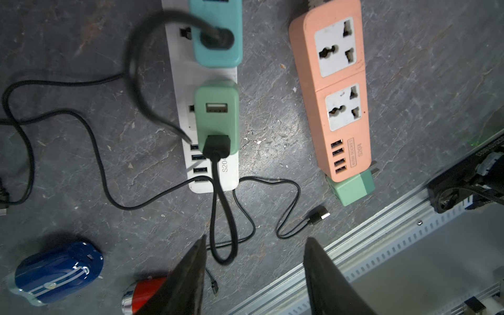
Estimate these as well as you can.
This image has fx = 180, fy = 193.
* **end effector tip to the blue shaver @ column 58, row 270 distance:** 9.0 inches.
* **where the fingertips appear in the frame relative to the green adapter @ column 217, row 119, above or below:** Below.
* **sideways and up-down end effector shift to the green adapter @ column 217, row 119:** Left 0.9 inches and up 2.2 inches.
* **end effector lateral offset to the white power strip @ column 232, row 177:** Left 0.8 inches.
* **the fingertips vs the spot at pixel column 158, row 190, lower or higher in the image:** Lower.
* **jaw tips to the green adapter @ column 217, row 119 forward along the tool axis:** 1.7 inches.
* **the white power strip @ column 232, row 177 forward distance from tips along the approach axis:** 3.2 inches.
